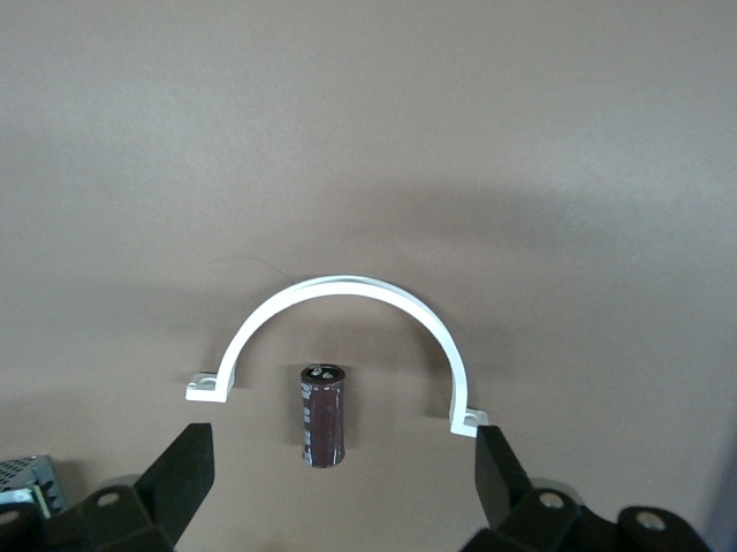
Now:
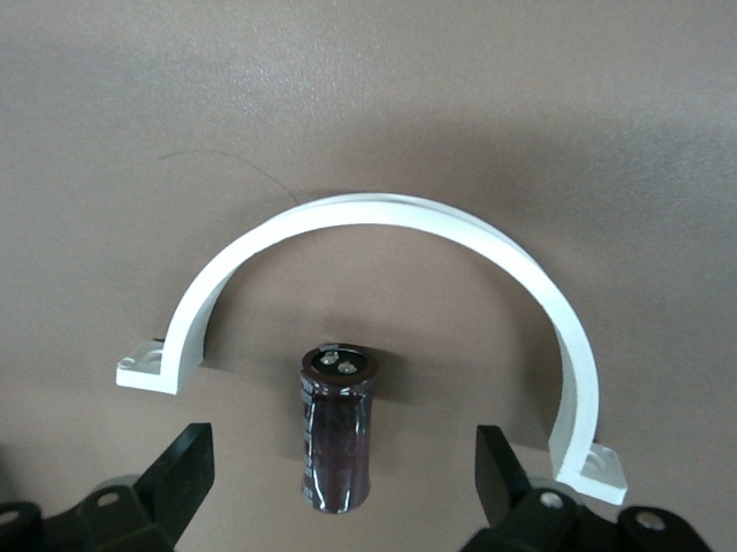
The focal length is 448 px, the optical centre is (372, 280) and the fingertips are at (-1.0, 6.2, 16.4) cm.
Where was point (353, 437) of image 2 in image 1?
[334, 417]
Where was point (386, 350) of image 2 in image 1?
[348, 365]
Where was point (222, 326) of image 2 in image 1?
[247, 359]
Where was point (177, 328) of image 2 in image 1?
[227, 361]
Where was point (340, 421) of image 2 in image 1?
[326, 407]
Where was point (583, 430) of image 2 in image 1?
[460, 402]
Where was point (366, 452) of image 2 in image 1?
[342, 426]
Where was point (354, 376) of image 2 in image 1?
[332, 379]
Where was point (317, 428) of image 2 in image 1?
[312, 412]
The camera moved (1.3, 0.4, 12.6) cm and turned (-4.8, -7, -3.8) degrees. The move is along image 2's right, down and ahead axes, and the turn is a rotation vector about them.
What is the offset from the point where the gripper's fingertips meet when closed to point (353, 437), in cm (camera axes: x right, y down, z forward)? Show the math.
Match in image 1: (334, 417)
Lens distortion: small
Without the rotation = (334, 417) rotated by (4.8, 7, 3.8) degrees = (382, 375)
Shift in y = 375 - 437 = -62 px
Pixels from centre = 375 - 280 = 95 px
Depth = (focal length · move down - pixels from centre · move ahead) / shift = (448 · 0.4 - 95 · 12.6) / (-62) = (179.2 - 1197) / (-62) = -1017.8 / (-62) = 16.4 cm
Right of the camera = (x - centre x) · depth / focal length = (353 - 372) · 16.4 / 448 = -0.7 cm
Down from the camera = (y - centre y) · depth / focal length = (437 - 280) · 16.4 / 448 = 5.7 cm
From the fingertips = (right, down, depth) - fingertips = (-0.7, 5.7, 16.4) - (-1.0, 6.2, 16.4) = (0.3, -0.5, 0.0) cm
Between the fingers? yes
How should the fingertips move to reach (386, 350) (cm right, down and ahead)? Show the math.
Match in image 1: (348, 365)
Lens distortion: small
Without the rotation = (348, 365) rotated by (4.8, 7, 3.8) degrees = (398, 327)
Shift in y = 327 - 350 = -23 px
Pixels from centre = 327 - 280 = 47 px
Depth = (focal length · move down - pixels from centre · move ahead) / shift = (448 · 0.4 - 47 · 12.6) / (-23) = (179.2 - 592.2) / (-23) = -413 / (-23) = 18.0 cm
Right of the camera = (x - centre x) · depth / focal length = (386 - 372) · 18.0 / 448 = 0.6 cm
Down from the camera = (y - centre y) · depth / focal length = (350 - 280) · 18.0 / 448 = 2.8 cm
From the fingertips = (right, down, depth) - fingertips = (0.6, 2.8, 18.0) - (-1.0, 6.2, 16.4) = (1.6, -3.4, 1.6) cm
Between the fingers? no
